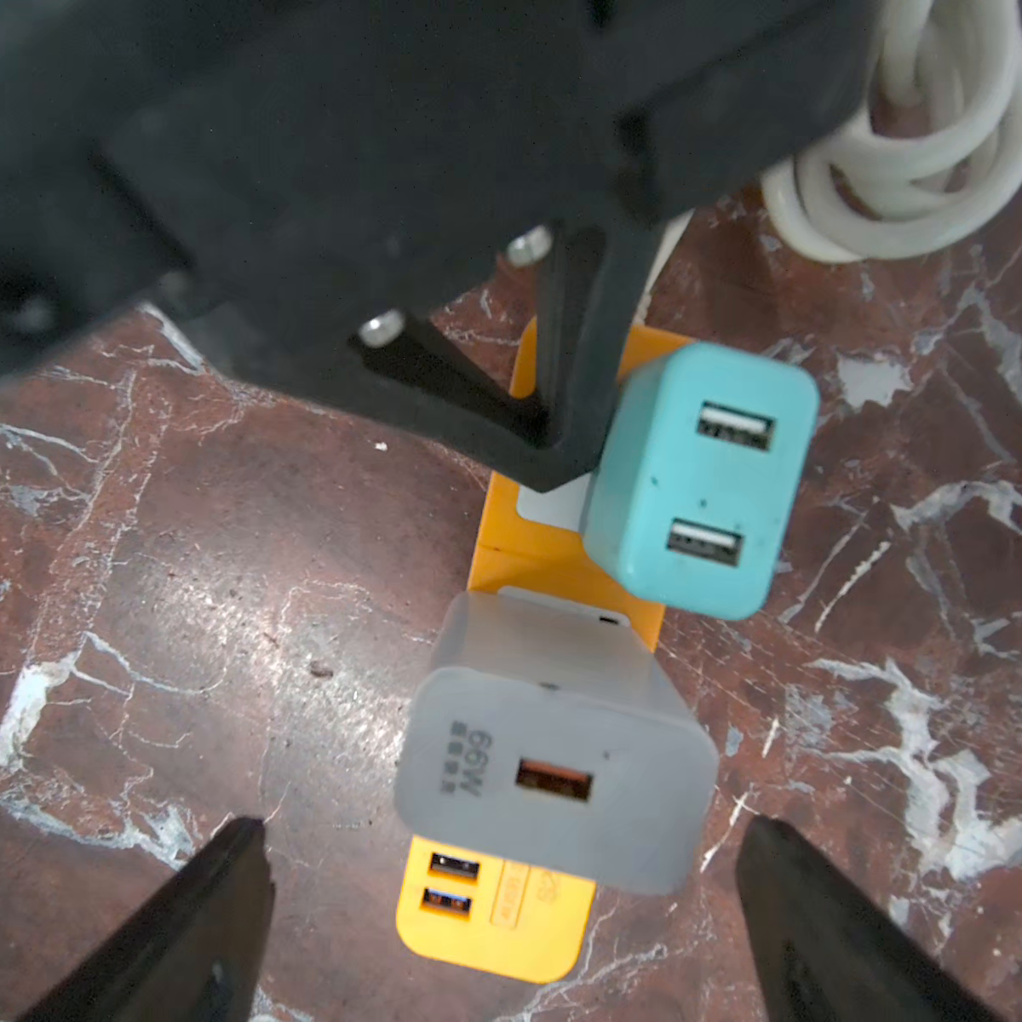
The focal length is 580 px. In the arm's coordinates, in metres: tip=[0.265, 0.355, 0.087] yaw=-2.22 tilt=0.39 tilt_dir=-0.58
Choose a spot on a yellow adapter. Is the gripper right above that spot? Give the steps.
Yellow adapter: pixel (491, 913)
Going straight down, the gripper lands at: (508, 843)
Error right in the picture ≈ -0.005 m
Error up in the picture ≈ -0.049 m
Picture right, in the arm's axes = (cos(yaw), sin(yaw)) = (cos(-2.22), sin(-2.22)) = (-0.605, -0.797)
Picture up, in the arm's axes = (-sin(yaw), cos(yaw)) = (0.797, -0.605)
Move = error right × picture right + error up × picture up = -0.005 × (-0.605, -0.797) + (-0.049) × (0.797, -0.605) = (-0.036, 0.034) m
Target = tip + move = (0.265, 0.355) + (-0.036, 0.034) = (0.229, 0.389) m
Distance to move = √((-0.036)² + 0.034²) = 0.050 m
Lined up (within 0.02 m)? 0.050 ≥ 0.02, so no
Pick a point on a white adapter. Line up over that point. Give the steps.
White adapter: pixel (559, 754)
Going straight down, the gripper lands at: (508, 843)
Error right in the picture ≈ 0.009 m
Error up in the picture ≈ 0.015 m
Picture right, in the arm's axes = (cos(yaw), sin(yaw)) = (cos(-2.22), sin(-2.22)) = (-0.605, -0.797)
Picture up, in the arm's axes = (-sin(yaw), cos(yaw)) = (0.797, -0.605)
Move = error right × picture right + error up × picture up = 0.009 × (-0.605, -0.797) + 0.015 × (0.797, -0.605) = (0.007, -0.016) m
Target = tip + move = (0.265, 0.355) + (0.007, -0.016) = (0.272, 0.339) m
Distance to move = √(0.007² + (-0.016)²) = 0.017 m
Lined up to begin with (within 0.02 m)? 0.017 < 0.02, so yes
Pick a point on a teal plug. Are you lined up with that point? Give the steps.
Teal plug: pixel (713, 427)
Going straight down, the gripper lands at: (508, 843)
Error right in the picture ≈ 0.032 m
Error up in the picture ≈ 0.064 m
Picture right, in the arm's axes = (cos(yaw), sin(yaw)) = (cos(-2.22), sin(-2.22)) = (-0.605, -0.797)
Picture up, in the arm's axes = (-sin(yaw), cos(yaw)) = (0.797, -0.605)
Move = error right × picture right + error up × picture up = 0.032 × (-0.605, -0.797) + 0.064 × (0.797, -0.605) = (0.032, -0.064) m
Target = tip + move = (0.265, 0.355) + (0.032, -0.064) = (0.297, 0.291) m
Distance to move = √(0.032² + (-0.064)²) = 0.072 m
Lined up (within 0.02 m)? 0.072 ≥ 0.02, so no
